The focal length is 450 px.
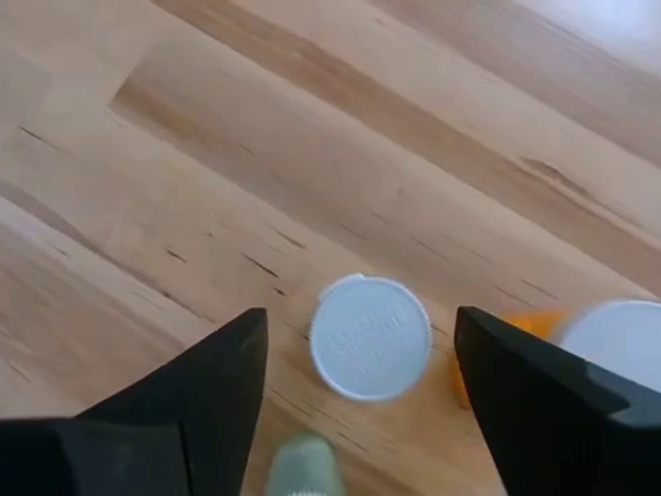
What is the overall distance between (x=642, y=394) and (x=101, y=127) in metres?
0.169

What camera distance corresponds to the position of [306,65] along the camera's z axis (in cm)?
16.5

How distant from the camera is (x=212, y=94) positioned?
0.161 meters

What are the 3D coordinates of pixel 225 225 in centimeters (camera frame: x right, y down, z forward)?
(-3.6, -0.8, 15.4)

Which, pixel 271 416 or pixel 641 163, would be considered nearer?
pixel 271 416

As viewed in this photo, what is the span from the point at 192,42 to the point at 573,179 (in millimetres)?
148

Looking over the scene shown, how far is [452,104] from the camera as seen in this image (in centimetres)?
16.5

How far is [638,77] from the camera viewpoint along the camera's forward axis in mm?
171

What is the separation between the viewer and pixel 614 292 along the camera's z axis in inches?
6.19

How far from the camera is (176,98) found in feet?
0.525

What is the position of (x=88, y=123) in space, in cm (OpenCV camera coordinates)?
(-8.6, -4.4, 15.7)

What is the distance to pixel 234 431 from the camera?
0.261ft

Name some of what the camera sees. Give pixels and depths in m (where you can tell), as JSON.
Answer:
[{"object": "white cap", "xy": [368, 338]}, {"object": "orange-bodied bottle", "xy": [634, 354], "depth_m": 0.087}]

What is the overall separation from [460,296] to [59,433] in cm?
13.6

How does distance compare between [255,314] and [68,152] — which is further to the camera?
[68,152]

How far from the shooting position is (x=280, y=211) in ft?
0.510

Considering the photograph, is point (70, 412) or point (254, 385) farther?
point (70, 412)

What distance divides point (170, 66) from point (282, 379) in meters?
0.118
